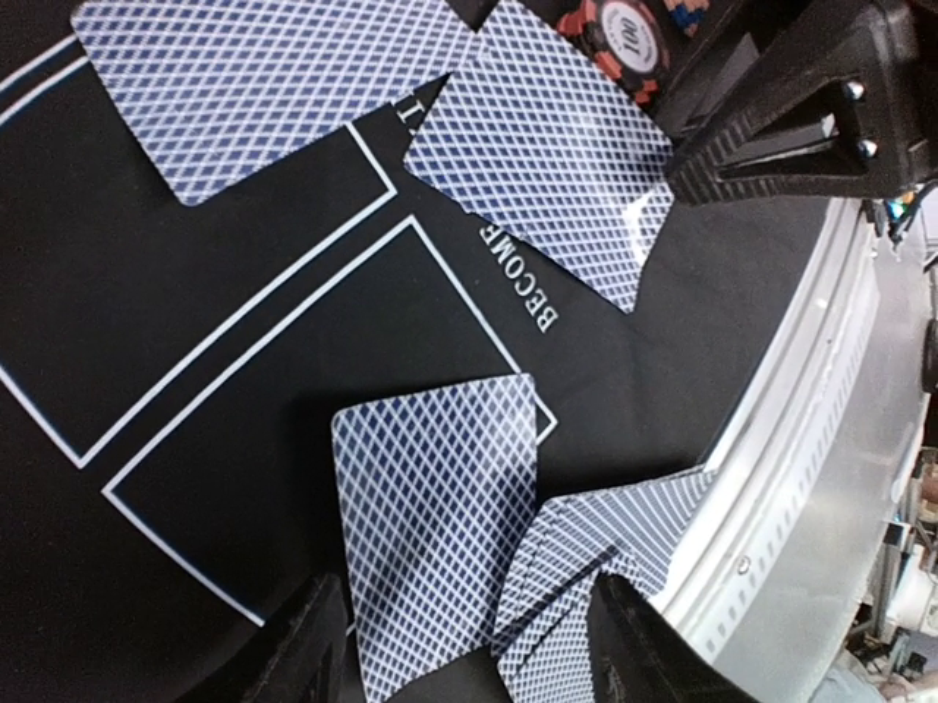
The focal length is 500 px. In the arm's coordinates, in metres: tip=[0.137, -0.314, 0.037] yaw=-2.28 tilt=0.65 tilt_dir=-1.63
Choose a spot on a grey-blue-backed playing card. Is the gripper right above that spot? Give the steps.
Grey-blue-backed playing card: pixel (434, 465)
Spot straight below the gripper: (414, 551)
Offset right in the image ≈ 0.007 m
Offset up in the image ≈ 0.022 m
Image right, in the arm's axes = (cos(yaw), sin(yaw)) = (cos(-2.28), sin(-2.28)) = (-0.651, -0.759)
Image up, in the arm's axes = (-sin(yaw), cos(yaw)) = (0.759, -0.651)
Move = offset right × image right + offset up × image up = 0.007 × (-0.651, -0.759) + 0.022 × (0.759, -0.651) = (0.012, -0.020) m
Target = tip + move = (0.137, -0.314) + (0.012, -0.020) = (0.149, -0.334) m
Length of the move = √(0.012² + (-0.020)²) = 0.023 m
Lined up (within 0.02 m)? 0.023 ≥ 0.02, so no
